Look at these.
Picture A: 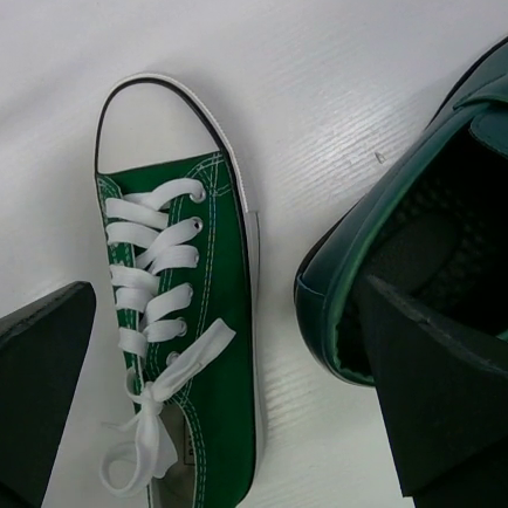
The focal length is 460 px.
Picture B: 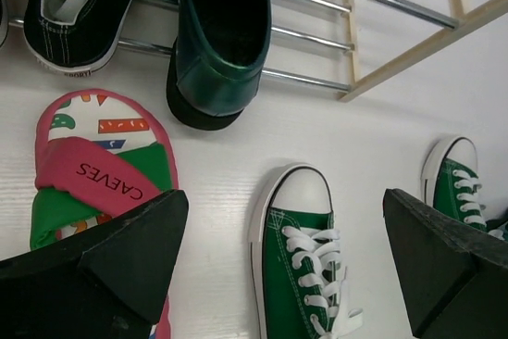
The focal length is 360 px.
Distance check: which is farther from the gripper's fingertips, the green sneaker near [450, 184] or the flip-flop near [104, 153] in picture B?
the green sneaker
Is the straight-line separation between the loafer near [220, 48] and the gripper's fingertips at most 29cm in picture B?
yes
